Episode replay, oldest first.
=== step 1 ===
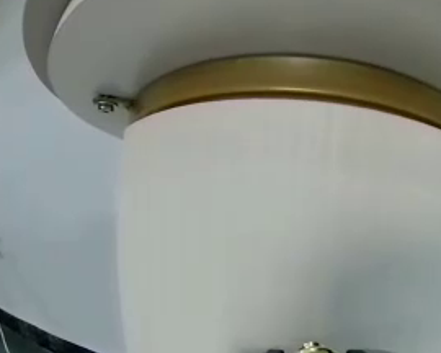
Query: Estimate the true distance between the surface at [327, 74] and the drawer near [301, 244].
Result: ~8.6 centimeters
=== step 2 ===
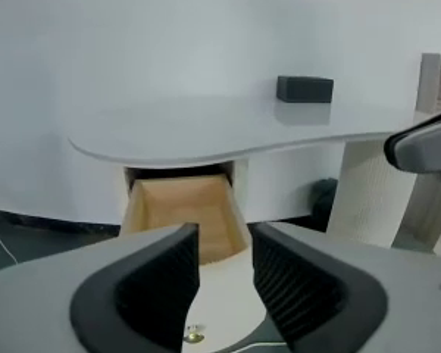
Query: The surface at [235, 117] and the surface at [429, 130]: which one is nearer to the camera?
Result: the surface at [429, 130]
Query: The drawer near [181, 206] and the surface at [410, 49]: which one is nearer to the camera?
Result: the drawer near [181, 206]
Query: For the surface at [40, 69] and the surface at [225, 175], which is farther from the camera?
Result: the surface at [40, 69]
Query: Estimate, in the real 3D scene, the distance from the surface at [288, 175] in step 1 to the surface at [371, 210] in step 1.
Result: ~4.7 centimeters
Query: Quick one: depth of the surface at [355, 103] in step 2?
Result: ~89.4 centimeters
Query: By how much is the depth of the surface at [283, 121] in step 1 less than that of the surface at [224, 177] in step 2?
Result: 42.7 centimeters
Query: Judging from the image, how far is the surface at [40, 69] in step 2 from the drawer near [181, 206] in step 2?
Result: ~90.6 centimeters
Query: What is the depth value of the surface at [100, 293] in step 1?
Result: ~84.3 centimeters
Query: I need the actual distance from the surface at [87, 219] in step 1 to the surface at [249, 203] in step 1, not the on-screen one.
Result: ~90.5 centimeters
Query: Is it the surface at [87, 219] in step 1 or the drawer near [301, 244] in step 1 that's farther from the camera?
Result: the surface at [87, 219] in step 1
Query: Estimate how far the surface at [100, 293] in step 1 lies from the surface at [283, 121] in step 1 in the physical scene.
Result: ~95.6 centimeters
